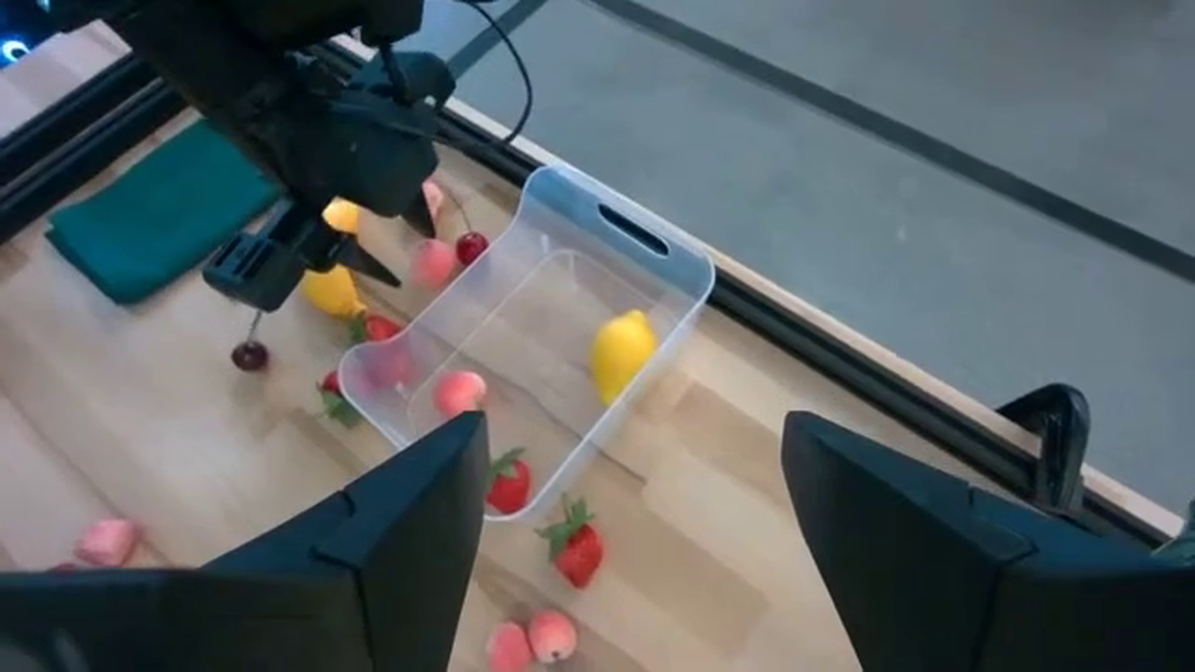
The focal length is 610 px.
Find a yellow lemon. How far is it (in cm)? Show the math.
Pixel: (624, 342)
Opposite edges: (594, 380), (645, 318)
Apparent span = sqrt((645 - 594)^2 + (380 - 318)^2) = 80 px
Actual span ≈ 5.0 cm
Depth = focal length * actual span / apparent span = 610 * 5.0 / 80 = 38.1 cm
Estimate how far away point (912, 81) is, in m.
1.567
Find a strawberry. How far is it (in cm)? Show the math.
Pixel: (574, 540)
Opposite edges: (548, 555), (598, 532)
Apparent span = sqrt((598 - 548)^2 + (555 - 532)^2) = 55 px
Actual span ≈ 3.1 cm
Depth = focal length * actual span / apparent span = 610 * 3.1 / 55 = 34.4 cm
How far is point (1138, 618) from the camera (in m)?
0.047
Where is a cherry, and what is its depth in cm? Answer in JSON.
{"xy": [251, 355], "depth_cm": 40.9}
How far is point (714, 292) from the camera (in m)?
0.422
